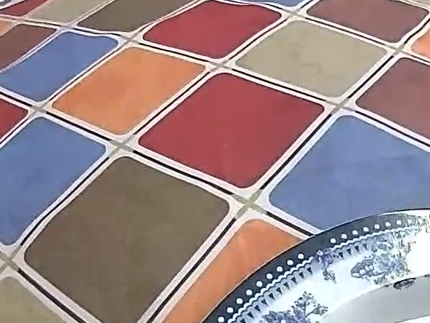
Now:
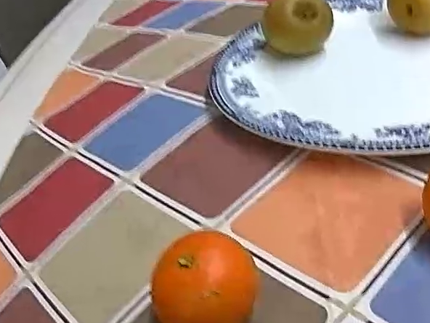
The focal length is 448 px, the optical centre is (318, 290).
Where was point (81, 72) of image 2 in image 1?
out of view
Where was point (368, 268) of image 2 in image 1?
out of view
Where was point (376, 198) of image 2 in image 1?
out of view
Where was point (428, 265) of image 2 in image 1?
out of view
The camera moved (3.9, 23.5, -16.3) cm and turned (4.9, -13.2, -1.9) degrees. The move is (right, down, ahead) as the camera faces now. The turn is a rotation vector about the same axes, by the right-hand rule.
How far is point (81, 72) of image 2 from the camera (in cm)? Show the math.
Match in image 1: out of view, so can't triangulate
Estimated depth ≈ 33.8 cm
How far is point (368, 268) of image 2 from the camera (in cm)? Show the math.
Match in image 1: out of view, so can't triangulate
Estimated depth ≈ 18.0 cm
